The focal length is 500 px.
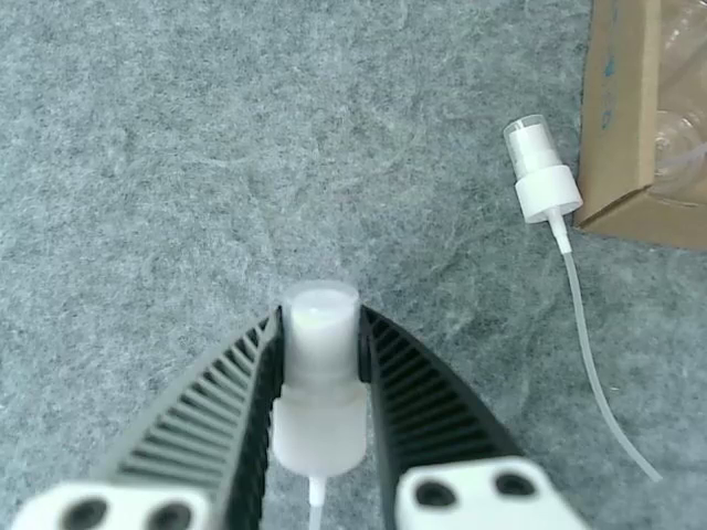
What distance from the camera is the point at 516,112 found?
0.817 feet

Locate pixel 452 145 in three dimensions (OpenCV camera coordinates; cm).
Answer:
(4.9, -6.1, 24.5)

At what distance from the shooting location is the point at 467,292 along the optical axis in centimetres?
22.9

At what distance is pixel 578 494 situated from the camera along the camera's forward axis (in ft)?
0.70

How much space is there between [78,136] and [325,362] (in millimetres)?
199

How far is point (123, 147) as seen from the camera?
9.81 inches

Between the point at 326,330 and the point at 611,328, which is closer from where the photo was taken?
the point at 326,330

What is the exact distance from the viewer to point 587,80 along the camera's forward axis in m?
0.26

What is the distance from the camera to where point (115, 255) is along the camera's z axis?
23.9 centimetres

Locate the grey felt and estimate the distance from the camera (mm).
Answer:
(167, 145), 249 mm

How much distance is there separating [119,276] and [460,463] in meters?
0.20

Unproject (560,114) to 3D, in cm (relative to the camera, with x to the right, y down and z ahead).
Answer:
(10.4, -7.8, 24.9)

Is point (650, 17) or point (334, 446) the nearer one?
point (334, 446)

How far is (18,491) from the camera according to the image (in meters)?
0.22

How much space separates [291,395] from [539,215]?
15.0 centimetres

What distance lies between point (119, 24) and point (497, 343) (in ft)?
0.82

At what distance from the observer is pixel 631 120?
0.675ft
